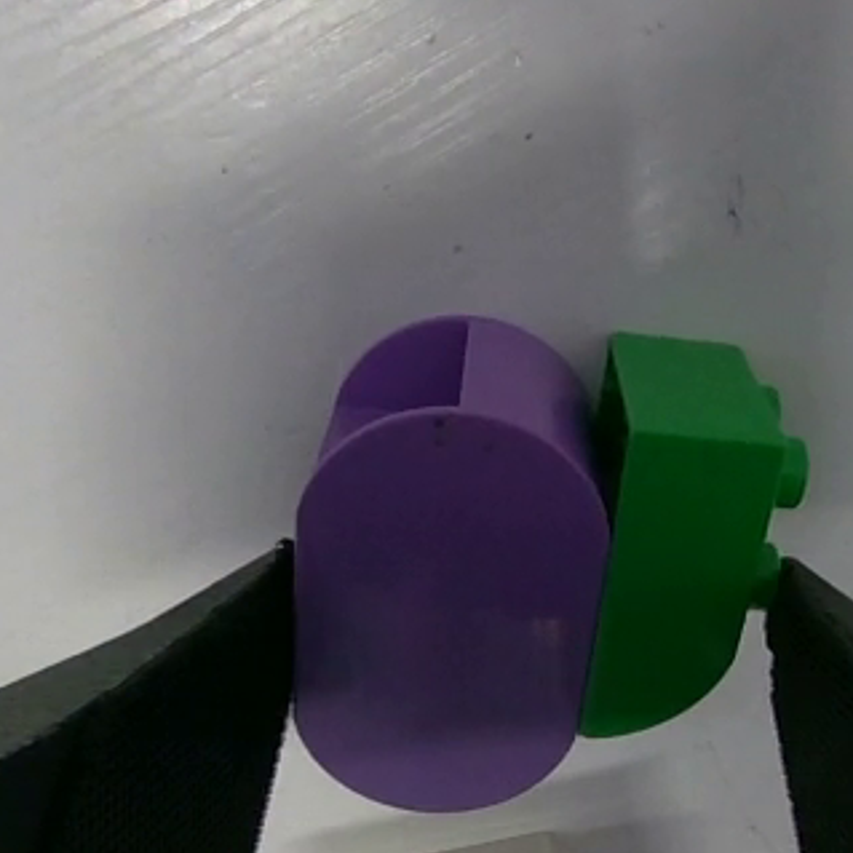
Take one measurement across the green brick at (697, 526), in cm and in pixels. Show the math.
Real size: about 4.8 cm
Endpoints: (688, 706), (707, 343)
Size in pixels = sqrt((707 - 688)^2 + (706 - 343)^2) = 363 px
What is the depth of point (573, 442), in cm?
12.3
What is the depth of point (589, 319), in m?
0.15
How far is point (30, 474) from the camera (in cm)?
15.5
